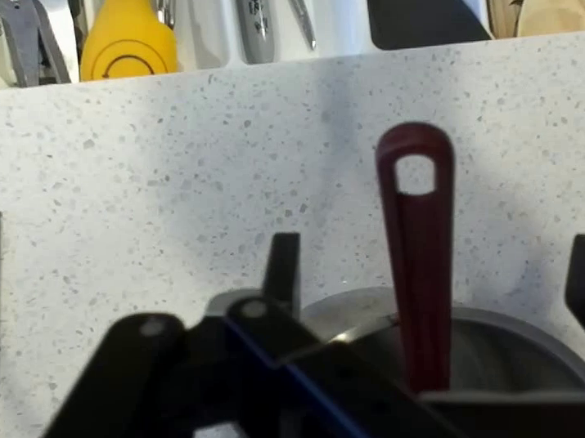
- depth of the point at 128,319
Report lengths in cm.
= 11.7
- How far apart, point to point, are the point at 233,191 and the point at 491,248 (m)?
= 0.144
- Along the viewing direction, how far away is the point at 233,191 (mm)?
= 307
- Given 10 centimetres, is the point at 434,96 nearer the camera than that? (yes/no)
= no
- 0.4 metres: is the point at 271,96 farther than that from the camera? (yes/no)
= no
